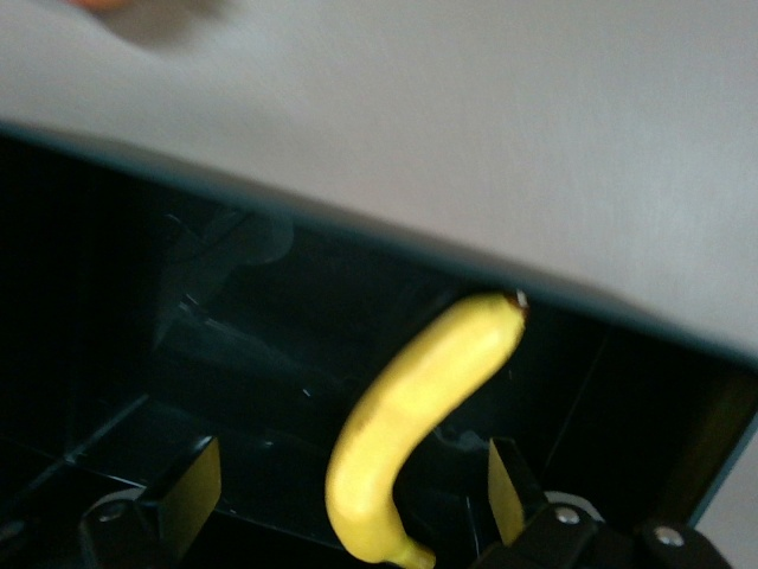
<question>The banana at (416, 391) relative to the end effector axis, up/down, as seen from the wrist camera in m?</question>
<answer>up 0.006 meters</answer>
<question>Does the banana at (416, 391) appear on the left or right relative to the tool tip?</question>
<answer>right</answer>
<question>What's the remaining forward stroke to the banana at (416, 391) in m?</question>
<answer>0.065 meters</answer>
